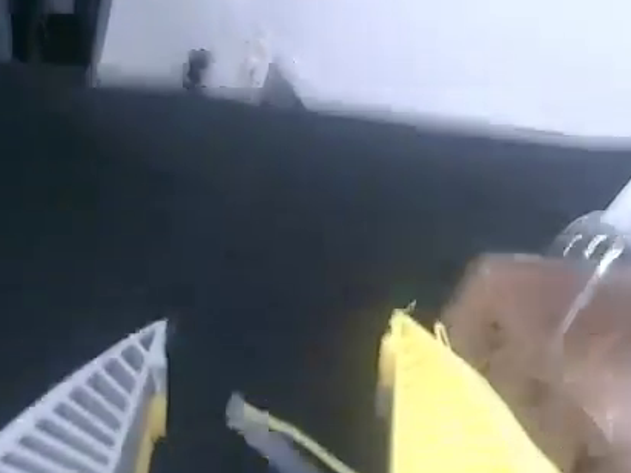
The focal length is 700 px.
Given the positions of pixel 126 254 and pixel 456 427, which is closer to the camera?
pixel 456 427

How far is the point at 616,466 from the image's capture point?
0.878 feet

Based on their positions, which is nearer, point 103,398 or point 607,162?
point 103,398

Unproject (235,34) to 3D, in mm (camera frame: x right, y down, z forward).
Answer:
(-227, -574, 1968)

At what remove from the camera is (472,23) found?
1.088 m

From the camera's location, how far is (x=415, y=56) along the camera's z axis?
120.9cm

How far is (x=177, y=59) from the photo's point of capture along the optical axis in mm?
2049

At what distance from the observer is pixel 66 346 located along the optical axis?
279 mm

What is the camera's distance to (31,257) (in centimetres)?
31.4

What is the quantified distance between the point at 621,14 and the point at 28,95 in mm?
711

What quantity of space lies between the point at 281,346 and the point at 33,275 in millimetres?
118

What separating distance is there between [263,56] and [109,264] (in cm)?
152.6

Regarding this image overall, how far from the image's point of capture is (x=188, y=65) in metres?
2.053

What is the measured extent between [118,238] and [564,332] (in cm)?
22.0

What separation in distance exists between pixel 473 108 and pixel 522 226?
22.94 inches

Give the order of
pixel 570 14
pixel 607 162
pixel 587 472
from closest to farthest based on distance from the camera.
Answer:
pixel 587 472 < pixel 607 162 < pixel 570 14

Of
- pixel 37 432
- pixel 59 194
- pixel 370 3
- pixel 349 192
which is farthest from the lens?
pixel 370 3

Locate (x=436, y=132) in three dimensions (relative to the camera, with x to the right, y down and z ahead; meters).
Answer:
(0.105, -0.091, 0.623)

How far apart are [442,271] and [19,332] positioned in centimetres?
25.4

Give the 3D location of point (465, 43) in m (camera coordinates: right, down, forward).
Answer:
(0.230, -0.297, 1.100)

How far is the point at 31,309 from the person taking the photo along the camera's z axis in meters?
0.288

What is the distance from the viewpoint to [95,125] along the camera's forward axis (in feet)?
1.415

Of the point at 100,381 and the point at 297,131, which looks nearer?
the point at 100,381
